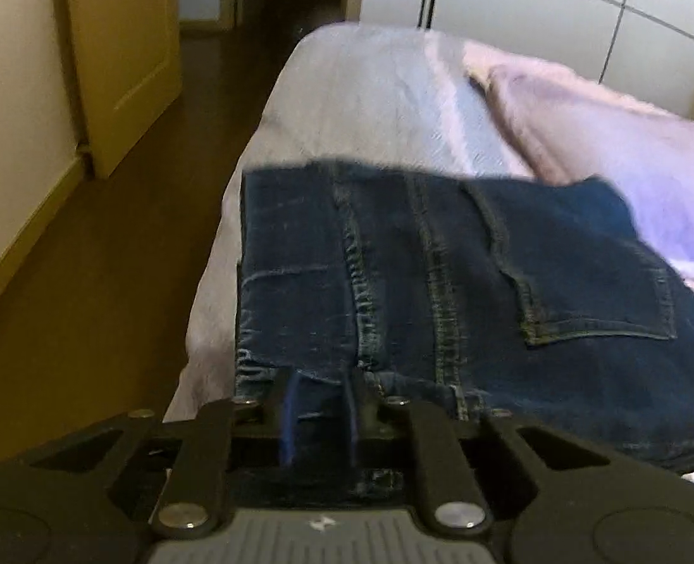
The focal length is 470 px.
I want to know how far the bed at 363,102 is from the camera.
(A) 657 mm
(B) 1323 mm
A
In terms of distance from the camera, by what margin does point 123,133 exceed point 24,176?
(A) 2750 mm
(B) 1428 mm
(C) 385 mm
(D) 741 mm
C
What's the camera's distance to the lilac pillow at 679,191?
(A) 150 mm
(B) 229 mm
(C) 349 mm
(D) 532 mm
D
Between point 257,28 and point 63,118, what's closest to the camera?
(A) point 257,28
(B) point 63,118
B
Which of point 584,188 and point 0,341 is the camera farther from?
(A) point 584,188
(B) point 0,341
B
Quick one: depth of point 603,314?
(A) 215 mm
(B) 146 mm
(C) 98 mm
A
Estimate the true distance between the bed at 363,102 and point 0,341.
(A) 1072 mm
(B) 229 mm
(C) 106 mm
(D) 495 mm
A
